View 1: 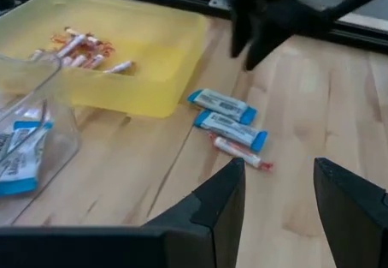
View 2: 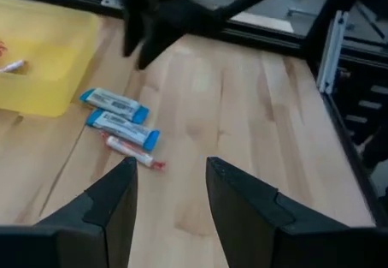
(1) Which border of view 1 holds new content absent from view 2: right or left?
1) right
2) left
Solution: 2
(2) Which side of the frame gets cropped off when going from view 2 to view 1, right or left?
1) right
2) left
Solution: 1
